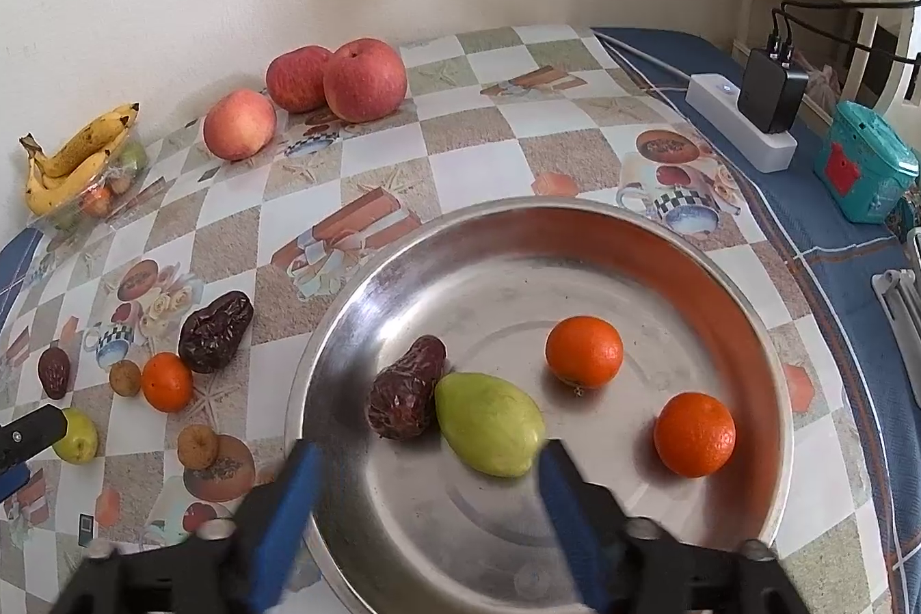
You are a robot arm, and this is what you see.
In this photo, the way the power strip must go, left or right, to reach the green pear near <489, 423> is left.
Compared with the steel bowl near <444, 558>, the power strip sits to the right in the photo.
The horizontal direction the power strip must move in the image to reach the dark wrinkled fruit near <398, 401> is left.
